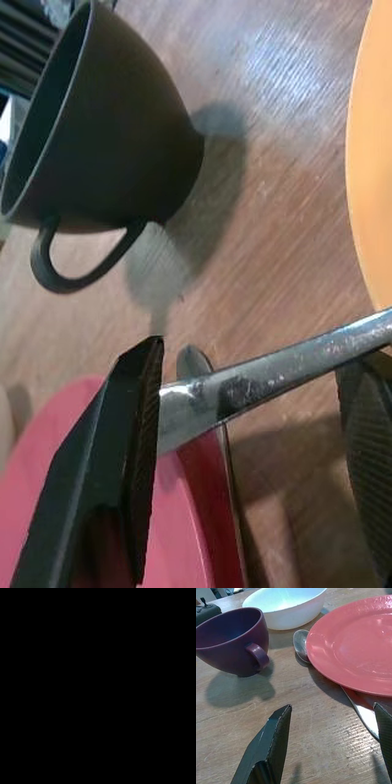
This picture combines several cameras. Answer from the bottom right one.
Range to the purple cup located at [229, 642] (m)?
Roughly 0.176 m.
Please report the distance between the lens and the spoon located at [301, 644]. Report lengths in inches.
Somewhere near 9.4 in.
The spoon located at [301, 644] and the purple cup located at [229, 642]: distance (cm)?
Somewhere around 9.5 cm.
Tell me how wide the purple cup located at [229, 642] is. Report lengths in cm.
Something like 8.5 cm.
